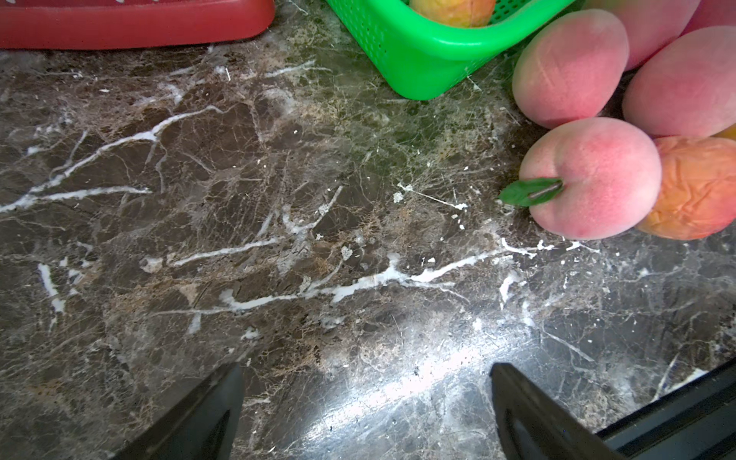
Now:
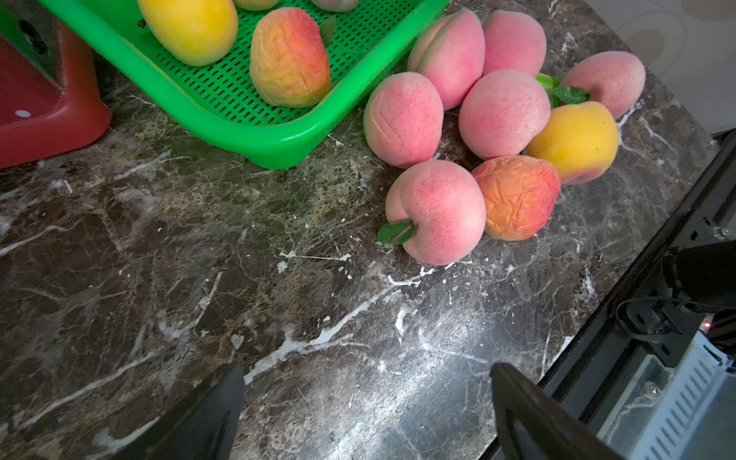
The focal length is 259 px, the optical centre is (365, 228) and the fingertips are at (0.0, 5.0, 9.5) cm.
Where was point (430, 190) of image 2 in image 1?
[605, 145]
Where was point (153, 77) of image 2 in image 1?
out of view
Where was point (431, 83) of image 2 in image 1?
[623, 27]
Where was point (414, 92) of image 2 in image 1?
[605, 32]
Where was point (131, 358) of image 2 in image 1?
[257, 238]
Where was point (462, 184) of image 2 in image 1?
[646, 148]
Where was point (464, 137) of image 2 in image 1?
[630, 108]
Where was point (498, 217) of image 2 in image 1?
[662, 204]
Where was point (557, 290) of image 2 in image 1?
[699, 314]
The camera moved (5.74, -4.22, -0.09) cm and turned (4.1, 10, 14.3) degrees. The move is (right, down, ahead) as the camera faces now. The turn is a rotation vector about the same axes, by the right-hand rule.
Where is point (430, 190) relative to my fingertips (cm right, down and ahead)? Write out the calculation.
In image 1: (605, 145)
Lens distortion: small
Corrected for the turn = (605, 145) rotated by (-4.1, -10, -14.3) degrees = (507, 130)
Disparity in x = 507 - 430 = 77 px
Pixels from centre = 507 - 365 = 142 px
Depth = (focal length * move right - pixels from centre * move ahead) / disparity = (259 * 5.74 - 142 * (-0.09)) / 77 = (1486.66 - (-12.78)) / 77 = 1499.44 / 77 = 19.5 cm
Right of the camera ~ 4.9 cm
Down from the camera ~ -2.7 cm
From the fingertips = (right, down, depth) - fingertips = (4.9, -2.7, 19.5) - (0.0, 5.0, 9.5) = (4.9, -7.7, 10.0) cm
Would closing now pinch that exact spot? no
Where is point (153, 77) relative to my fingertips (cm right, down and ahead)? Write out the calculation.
In image 1: out of view, so can't triangulate
Estimated depth ~ 14.6 cm
Right of the camera ~ -12.0 cm
Down from the camera ~ -8.0 cm
From the fingertips = (right, down, depth) - fingertips = (-12.0, -8.0, 14.6) - (0.0, 5.0, 9.5) = (-12.0, -13.0, 5.1) cm
Would closing now pinch that exact spot? no
